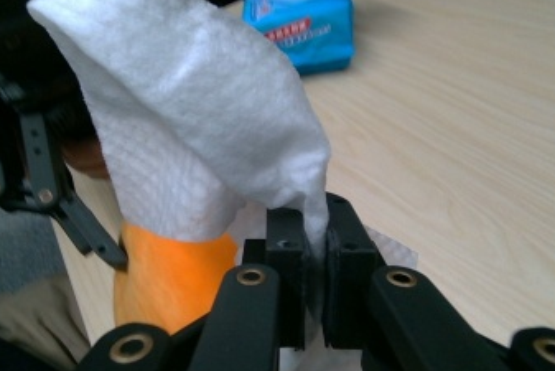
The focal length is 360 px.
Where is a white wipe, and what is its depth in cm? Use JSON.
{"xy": [193, 119], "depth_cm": 7.8}
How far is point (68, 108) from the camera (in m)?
0.185
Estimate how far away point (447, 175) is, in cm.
27.0
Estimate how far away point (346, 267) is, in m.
0.075
